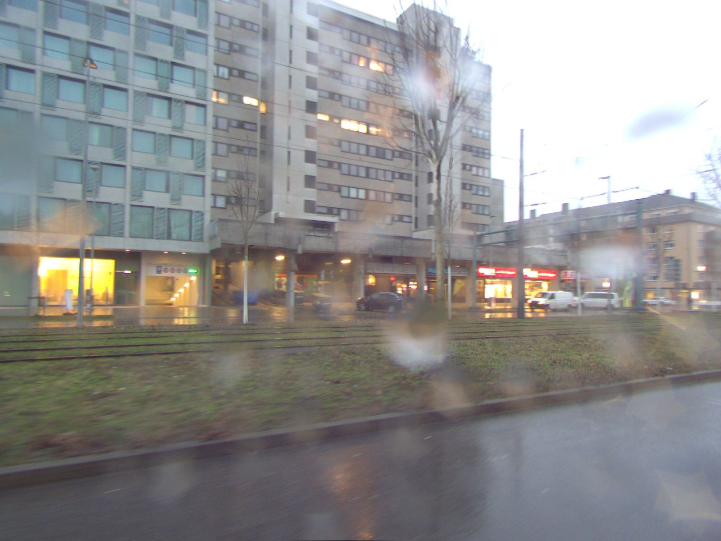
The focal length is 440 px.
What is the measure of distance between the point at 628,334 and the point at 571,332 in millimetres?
1851

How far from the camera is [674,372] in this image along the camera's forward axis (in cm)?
751

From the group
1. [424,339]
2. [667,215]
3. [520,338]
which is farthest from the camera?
[667,215]

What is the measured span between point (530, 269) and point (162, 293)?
4497 centimetres

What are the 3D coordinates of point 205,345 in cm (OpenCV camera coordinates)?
(-321, 150, 908)

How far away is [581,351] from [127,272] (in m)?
34.5

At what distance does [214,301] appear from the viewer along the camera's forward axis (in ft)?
124

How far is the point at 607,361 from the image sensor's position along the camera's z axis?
26.9ft

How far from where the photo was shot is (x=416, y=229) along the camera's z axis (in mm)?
59602

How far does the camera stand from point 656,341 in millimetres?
12252

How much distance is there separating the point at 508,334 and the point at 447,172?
678 cm

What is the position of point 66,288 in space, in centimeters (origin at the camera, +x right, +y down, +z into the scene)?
(-1812, 107, 2670)

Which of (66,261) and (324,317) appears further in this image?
(66,261)

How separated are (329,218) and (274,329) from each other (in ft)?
118

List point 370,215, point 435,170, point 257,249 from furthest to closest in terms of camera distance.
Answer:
point 370,215, point 257,249, point 435,170

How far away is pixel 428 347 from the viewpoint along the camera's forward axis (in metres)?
9.36

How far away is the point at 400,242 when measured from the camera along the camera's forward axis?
43757 mm

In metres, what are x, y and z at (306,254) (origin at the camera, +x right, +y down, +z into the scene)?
(-5.71, -1.59, 46.50)

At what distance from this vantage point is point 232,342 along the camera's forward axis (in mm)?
9455

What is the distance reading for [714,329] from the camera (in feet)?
53.6

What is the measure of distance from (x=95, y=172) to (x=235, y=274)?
25.8 metres

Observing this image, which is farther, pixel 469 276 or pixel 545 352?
pixel 469 276

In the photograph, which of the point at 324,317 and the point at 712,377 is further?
the point at 324,317
